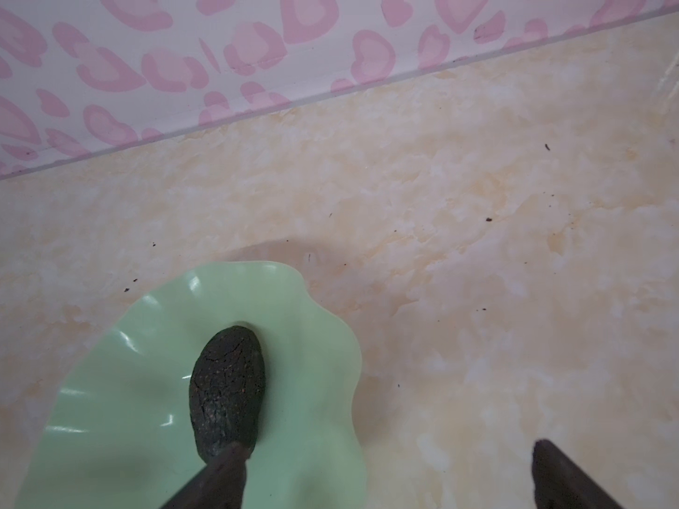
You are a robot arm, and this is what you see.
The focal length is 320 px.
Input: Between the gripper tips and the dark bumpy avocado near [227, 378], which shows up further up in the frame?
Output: In the frame, the dark bumpy avocado near [227, 378] appears further up.
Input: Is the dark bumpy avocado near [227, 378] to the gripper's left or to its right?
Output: That's left.
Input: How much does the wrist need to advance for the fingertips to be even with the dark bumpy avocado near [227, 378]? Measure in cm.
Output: About 10.5 cm along the axis.
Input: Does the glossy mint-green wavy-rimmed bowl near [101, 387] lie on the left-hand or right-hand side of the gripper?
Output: Confirmed: left.
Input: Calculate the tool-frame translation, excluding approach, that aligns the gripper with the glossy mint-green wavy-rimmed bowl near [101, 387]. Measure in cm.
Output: The gripper should go 20.6 cm left and 8.2 cm down.
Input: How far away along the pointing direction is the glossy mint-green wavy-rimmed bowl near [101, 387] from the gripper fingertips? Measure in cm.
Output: Still 11.2 cm.
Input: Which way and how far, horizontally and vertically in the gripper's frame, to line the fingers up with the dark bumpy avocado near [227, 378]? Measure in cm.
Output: In the gripper's own frame, pointing the fingers straight at the dark bumpy avocado near [227, 378] calls for a shift of 10.8 cm left and 6.8 cm down.
